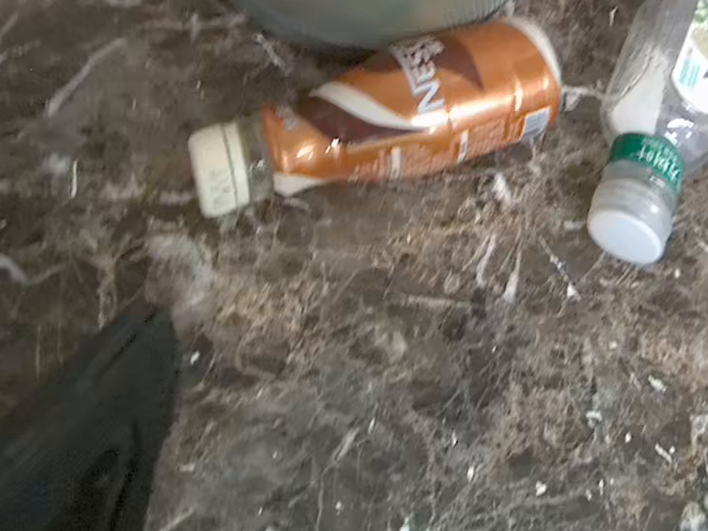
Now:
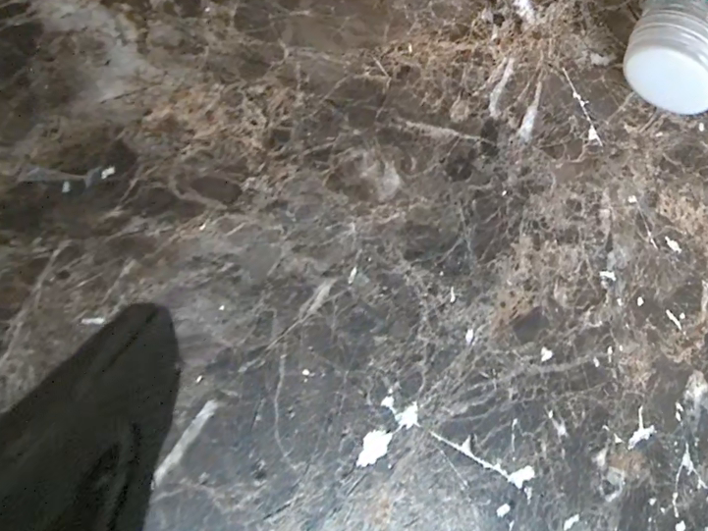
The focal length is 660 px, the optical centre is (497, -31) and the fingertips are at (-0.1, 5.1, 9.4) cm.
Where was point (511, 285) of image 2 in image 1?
[505, 428]
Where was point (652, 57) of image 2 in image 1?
[606, 220]
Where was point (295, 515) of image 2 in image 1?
out of view
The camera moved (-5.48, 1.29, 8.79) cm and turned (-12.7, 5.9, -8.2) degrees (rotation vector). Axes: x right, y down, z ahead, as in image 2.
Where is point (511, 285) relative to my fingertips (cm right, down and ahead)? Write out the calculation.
In image 1: (505, 428)
Lens distortion: small
With the camera's turn undone = (505, 428) rotated by (12.7, -5.9, 8.2) degrees = (391, 233)
Shift in x = 391 - 511 = -120 px
Pixels from centre = 391 - 497 = -106 px
Depth = (focal length · move right - pixels from centre · move ahead) / shift = (660 · (-5.48) - (-106) · 8.79) / (-120) = (-3616.8 - (-931.74)) / (-120) = -2685.06 / (-120) = 22.4 cm
Right of the camera ≈ 0.5 cm
Down from the camera ≈ 10.1 cm
Offset = (right, down, depth) - fingertips = (0.5, 10.1, 22.4) - (-0.1, 5.1, 9.4) = (0.6, 5.0, 13.0) cm
Would the fingertips close on that exact spot? no
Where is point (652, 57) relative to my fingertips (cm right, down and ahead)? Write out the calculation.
In image 1: (606, 220)
Lens distortion: small
With the camera's turn undone = (606, 220) rotated by (12.7, -5.9, 8.2) degrees = (509, 69)
Shift in x = 509 - 652 = -143 px
Pixels from centre = 509 - 497 = 12 px
Depth = (focal length · move right - pixels from centre · move ahead) / shift = (660 · (-5.48) - 12 · 8.79) / (-143) = (-3616.8 - 105.48) / (-143) = -3722.28 / (-143) = 26.0 cm
Right of the camera ≈ 6.1 cm
Down from the camera ≈ 3.2 cm
Offset = (right, down, depth) - fingertips = (6.1, 3.2, 26.0) - (-0.1, 5.1, 9.4) = (6.2, -1.9, 16.6) cm
Would the fingertips close on that exact spot? no
